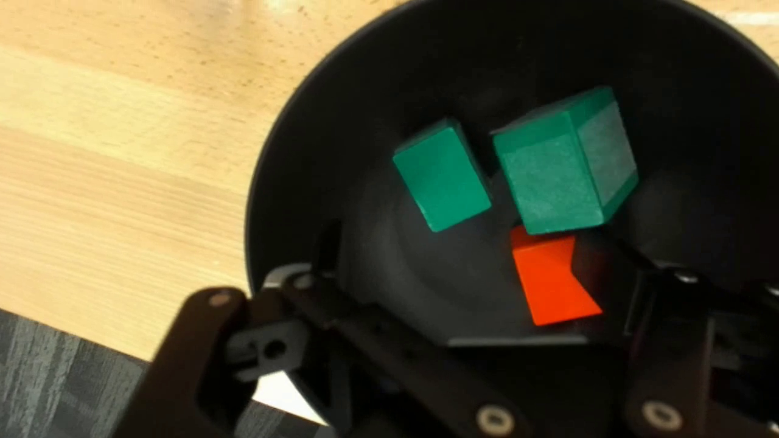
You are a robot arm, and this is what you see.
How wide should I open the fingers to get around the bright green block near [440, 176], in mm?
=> About 28 millimeters.
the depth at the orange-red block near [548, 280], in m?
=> About 0.174 meters.
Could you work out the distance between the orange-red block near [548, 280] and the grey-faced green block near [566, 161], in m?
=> About 0.052 meters.
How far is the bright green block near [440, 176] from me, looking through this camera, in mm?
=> About 174 millimeters.
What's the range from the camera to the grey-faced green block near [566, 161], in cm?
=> About 14.4 centimeters.
